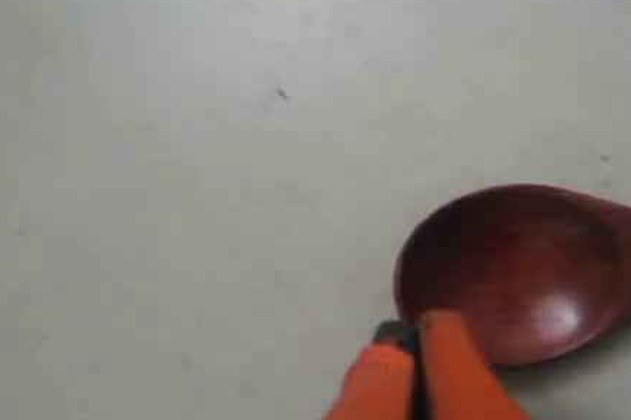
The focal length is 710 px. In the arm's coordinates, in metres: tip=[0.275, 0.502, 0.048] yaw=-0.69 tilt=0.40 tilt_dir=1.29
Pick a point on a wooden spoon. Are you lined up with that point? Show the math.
Wooden spoon: at (532, 266)
Where the gripper would land: (451, 325)
Offset right in the image: about 0.019 m
Offset up in the image: about 0.015 m
Image right, in the arm's axes = (cos(yaw), sin(yaw)) = (cos(-0.69), sin(-0.69)) = (0.771, -0.637)
Image up, in the arm's axes = (-sin(yaw), cos(yaw)) = (0.637, 0.771)
Move = offset right * image right + offset up * image up = 0.019 * (0.771, -0.637) + 0.015 * (0.637, 0.771) = (0.024, -0.001) m
Goal = tip + move = (0.275, 0.502) + (0.024, -0.001) = (0.299, 0.501) m
Distance to move = sqrt(0.024^2 + (-0.001)^2) = 0.024 m
Lined up (within 0.02 m)? 0.024 >= 0.02, so no
